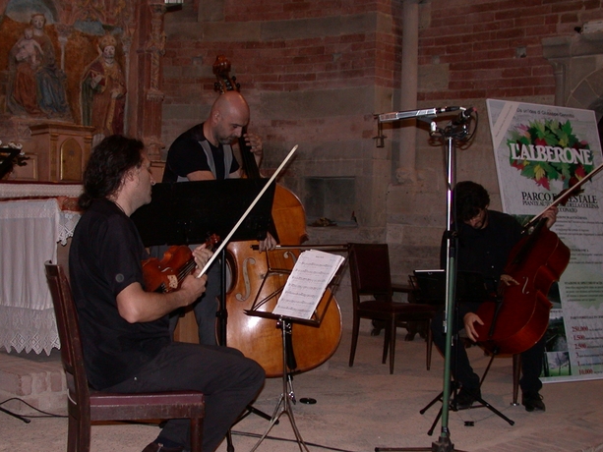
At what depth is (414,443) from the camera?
412 cm

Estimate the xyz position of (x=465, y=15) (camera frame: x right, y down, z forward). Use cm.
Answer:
(174, -223, 845)

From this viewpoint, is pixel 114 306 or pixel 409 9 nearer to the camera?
pixel 114 306

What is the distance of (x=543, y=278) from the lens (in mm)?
4687

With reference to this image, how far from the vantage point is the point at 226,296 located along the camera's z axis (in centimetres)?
434

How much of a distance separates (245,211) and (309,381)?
230 centimetres

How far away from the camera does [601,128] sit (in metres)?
7.67

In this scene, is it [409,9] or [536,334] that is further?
[409,9]

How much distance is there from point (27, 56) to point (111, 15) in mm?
937

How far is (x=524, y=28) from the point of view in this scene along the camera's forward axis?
26.4 feet

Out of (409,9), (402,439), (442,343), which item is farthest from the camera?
(409,9)

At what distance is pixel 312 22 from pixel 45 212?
192 inches

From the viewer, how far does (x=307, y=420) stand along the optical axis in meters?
4.49

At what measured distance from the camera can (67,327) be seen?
2.85m

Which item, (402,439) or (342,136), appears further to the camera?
(342,136)

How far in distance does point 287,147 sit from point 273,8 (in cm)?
160

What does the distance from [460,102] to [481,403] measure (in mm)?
4430

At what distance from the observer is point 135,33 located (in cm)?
728

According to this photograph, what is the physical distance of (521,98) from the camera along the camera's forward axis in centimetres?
806

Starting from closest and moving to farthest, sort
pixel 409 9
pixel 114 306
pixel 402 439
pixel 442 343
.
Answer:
pixel 114 306
pixel 402 439
pixel 442 343
pixel 409 9

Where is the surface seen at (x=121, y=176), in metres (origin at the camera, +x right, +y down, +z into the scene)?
(-0.73, -0.20, 3.14)

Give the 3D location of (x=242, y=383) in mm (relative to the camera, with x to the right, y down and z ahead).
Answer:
(-240, 643, 3163)

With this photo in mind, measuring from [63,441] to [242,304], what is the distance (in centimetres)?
118
